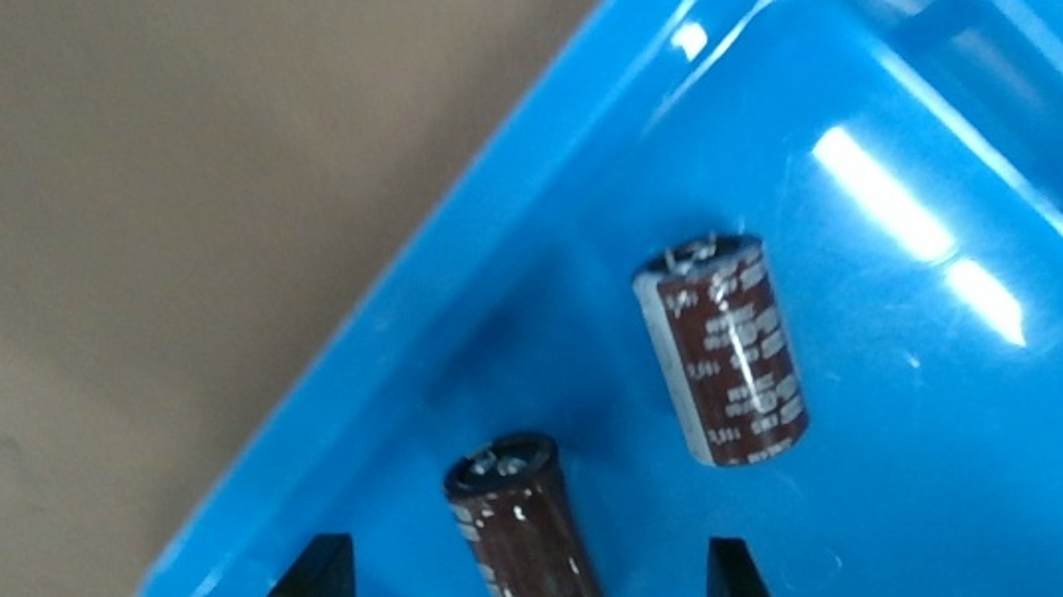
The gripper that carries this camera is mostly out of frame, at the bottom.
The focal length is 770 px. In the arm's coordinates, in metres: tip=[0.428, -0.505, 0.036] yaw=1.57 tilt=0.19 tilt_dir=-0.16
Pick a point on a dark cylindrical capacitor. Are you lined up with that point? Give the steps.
Dark cylindrical capacitor: at (506, 492)
Going straight down, the gripper lands at: (535, 544)
Offset right in the picture ~ -0.006 m
Offset up in the picture ~ 0.013 m
Picture right, in the arm's axes = (cos(yaw), sin(yaw)) = (cos(1.57), sin(1.57)) = (0.001, 1.000)
Picture up, in the arm's axes = (-sin(yaw), cos(yaw)) = (-1.000, 0.001)
Move = offset right * picture right + offset up * picture up = -0.006 * (0.001, 1.000) + 0.013 * (-1.000, 0.001) = (-0.013, -0.006) m
New position = tip + move = (0.428, -0.505) + (-0.013, -0.006) = (0.415, -0.511) m
Length of the move = sqrt((-0.013)**2 + (-0.006)**2) = 0.014 m
Lined up (within 0.02 m)? 0.014 < 0.02, so yes
